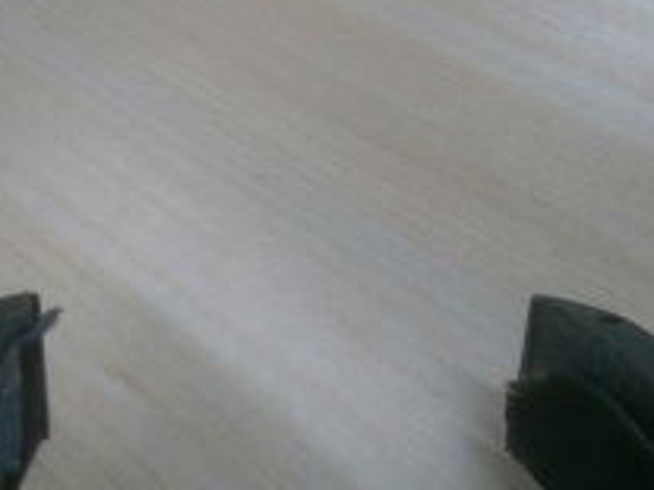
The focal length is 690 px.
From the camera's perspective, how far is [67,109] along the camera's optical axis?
0.152 meters

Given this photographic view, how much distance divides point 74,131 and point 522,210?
96 millimetres

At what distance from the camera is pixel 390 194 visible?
0.142 m

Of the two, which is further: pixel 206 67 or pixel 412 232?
pixel 206 67

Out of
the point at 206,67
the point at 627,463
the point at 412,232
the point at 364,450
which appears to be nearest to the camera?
the point at 627,463

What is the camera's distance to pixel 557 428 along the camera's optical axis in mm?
90

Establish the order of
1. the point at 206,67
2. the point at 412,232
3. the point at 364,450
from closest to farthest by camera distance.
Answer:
the point at 364,450 → the point at 412,232 → the point at 206,67

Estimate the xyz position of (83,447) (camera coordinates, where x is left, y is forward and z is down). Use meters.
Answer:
(0.043, 0.116, 0.036)

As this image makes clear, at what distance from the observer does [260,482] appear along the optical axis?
114 millimetres

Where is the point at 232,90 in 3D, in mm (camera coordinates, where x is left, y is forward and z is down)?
(22, 155, -35)

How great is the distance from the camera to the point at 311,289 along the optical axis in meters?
0.132

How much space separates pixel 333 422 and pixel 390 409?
10mm

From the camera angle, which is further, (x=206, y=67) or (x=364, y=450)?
(x=206, y=67)

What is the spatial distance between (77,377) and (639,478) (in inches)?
3.59

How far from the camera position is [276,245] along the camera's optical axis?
0.447ft

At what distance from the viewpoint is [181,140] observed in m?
0.148

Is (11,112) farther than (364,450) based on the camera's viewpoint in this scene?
Yes

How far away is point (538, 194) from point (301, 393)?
61 millimetres

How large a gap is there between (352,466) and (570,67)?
0.097 meters

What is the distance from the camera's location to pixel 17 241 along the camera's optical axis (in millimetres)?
135

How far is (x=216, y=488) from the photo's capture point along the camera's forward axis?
0.372 ft

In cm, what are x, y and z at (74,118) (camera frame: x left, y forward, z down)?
(5.7, 15.1, -2.9)
